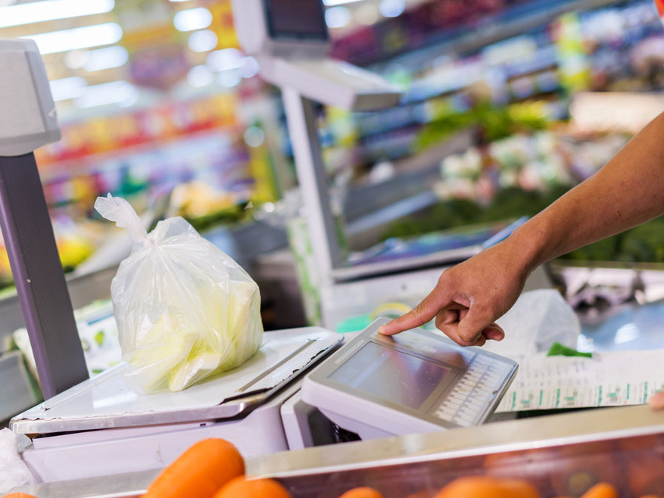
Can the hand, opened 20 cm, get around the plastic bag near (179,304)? Yes
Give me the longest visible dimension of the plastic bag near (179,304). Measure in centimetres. 21.1 cm
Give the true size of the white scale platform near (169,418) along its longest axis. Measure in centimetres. 33.8 cm
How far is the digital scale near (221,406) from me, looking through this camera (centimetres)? 104.6 cm
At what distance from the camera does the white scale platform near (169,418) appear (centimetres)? 106.2 cm
